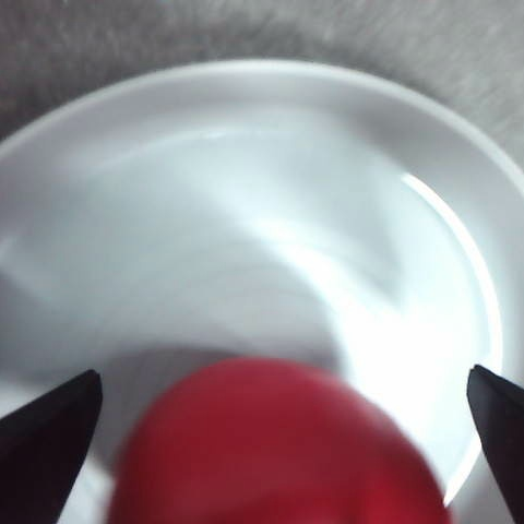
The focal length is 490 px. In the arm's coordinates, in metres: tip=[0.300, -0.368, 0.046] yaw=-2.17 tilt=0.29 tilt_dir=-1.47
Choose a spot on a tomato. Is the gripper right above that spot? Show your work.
Tomato: pixel (273, 448)
Going straight down, the gripper lands at: (290, 381)
Gap right in the image: about -0.009 m
Gap up in the image: about -0.005 m
Image right, in the arm's axes = (cos(yaw), sin(yaw)) = (cos(-2.17), sin(-2.17)) = (-0.564, -0.826)
Image up, in the arm's axes = (-sin(yaw), cos(yaw)) = (0.826, -0.564)
Move = gap right * image right + gap up * image up = -0.009 * (-0.564, -0.826) + (-0.005) * (0.826, -0.564) = (0.001, 0.010) m
Target = tip + move = (0.300, -0.368) + (0.001, 0.010) = (0.301, -0.358) m
Length of the move = sqrt(0.001^2 + 0.010^2) = 0.010 m
Lined up (within 0.02 m)? 0.010 < 0.02, so yes
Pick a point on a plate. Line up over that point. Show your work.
Plate: pixel (257, 218)
Going straight down, the gripper lands at: (290, 381)
Gap right in the image: about -0.006 m
Gap up in the image: about 0.039 m
Image right, in the arm's axes = (cos(yaw), sin(yaw)) = (cos(-2.17), sin(-2.17)) = (-0.564, -0.826)
Image up, in the arm's axes = (-sin(yaw), cos(yaw)) = (0.826, -0.564)
Move = gap right * image right + gap up * image up = -0.006 * (-0.564, -0.826) + 0.039 * (0.826, -0.564) = (0.036, -0.017) m
Target = tip + move = (0.300, -0.368) + (0.036, -0.017) = (0.336, -0.385) m
Length of the move = sqrt(0.036^2 + (-0.017)^2) = 0.040 m
Lined up already (within 0.02 m)? 0.040 >= 0.02, so no
